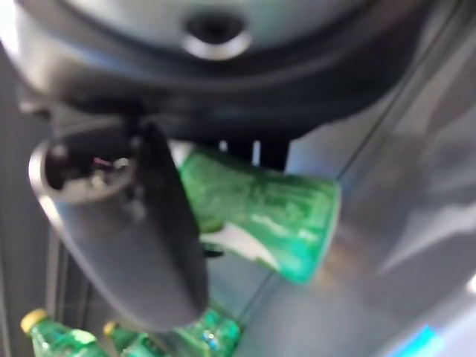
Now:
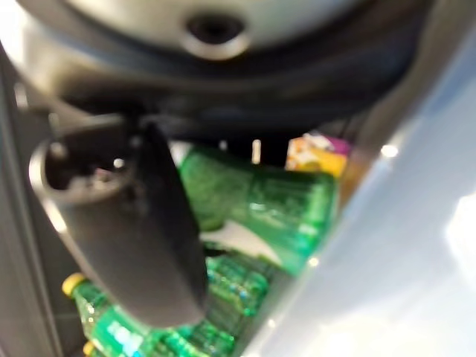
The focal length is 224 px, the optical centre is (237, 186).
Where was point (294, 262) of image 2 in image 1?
moved
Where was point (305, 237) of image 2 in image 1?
moved
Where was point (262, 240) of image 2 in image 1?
moved
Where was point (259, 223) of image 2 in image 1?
moved
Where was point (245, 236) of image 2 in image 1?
moved
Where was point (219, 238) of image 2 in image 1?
moved
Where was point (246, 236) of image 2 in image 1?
moved
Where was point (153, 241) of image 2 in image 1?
on the gripper
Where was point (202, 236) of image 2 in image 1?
on the gripper
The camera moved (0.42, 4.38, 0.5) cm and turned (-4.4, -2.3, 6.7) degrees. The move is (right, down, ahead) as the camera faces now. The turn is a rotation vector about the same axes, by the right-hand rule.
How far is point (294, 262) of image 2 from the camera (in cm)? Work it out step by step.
In image 1: it moved, so can't triangulate
Estimated depth ≈ 7.9 cm
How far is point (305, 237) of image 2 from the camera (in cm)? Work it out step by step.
In image 1: it moved, so can't triangulate
Estimated depth ≈ 7.5 cm
